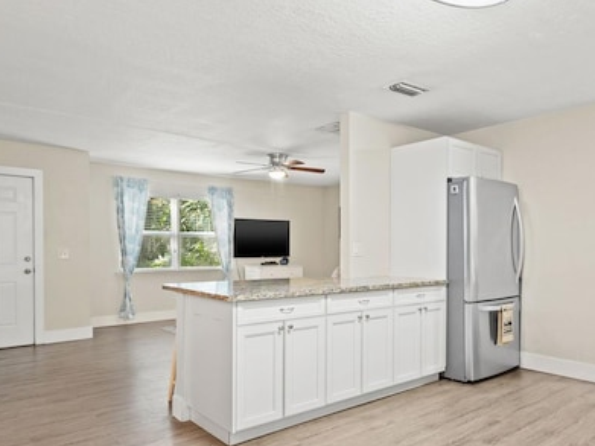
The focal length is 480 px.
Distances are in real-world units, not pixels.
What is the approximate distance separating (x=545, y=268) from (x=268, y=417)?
9.87 ft

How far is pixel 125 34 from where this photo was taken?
2.96 meters

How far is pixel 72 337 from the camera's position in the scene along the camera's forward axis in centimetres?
615

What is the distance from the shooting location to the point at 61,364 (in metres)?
4.87

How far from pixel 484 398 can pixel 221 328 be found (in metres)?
2.15

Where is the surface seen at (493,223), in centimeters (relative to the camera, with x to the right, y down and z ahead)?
(174, 0, 419)

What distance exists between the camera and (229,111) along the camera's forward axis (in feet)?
14.9

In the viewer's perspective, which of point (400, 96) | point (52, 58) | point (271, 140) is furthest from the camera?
point (271, 140)

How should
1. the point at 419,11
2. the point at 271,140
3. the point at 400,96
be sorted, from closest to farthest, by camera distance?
the point at 419,11 < the point at 400,96 < the point at 271,140

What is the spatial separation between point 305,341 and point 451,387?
1.57 metres

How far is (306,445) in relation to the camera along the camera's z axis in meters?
2.77

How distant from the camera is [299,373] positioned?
3053mm

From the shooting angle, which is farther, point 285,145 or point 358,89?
point 285,145

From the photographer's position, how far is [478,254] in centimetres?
404

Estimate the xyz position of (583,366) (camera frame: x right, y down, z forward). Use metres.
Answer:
(2.50, 1.25, 4.00)

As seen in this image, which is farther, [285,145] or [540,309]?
[285,145]

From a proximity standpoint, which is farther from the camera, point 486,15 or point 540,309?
point 540,309

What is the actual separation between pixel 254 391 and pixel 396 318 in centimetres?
136

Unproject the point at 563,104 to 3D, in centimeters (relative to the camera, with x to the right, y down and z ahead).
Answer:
(230, -102, 414)

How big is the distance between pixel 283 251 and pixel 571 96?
19.7ft

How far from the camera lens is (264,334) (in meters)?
2.90

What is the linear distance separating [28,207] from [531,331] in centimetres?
574

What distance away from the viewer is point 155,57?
129 inches
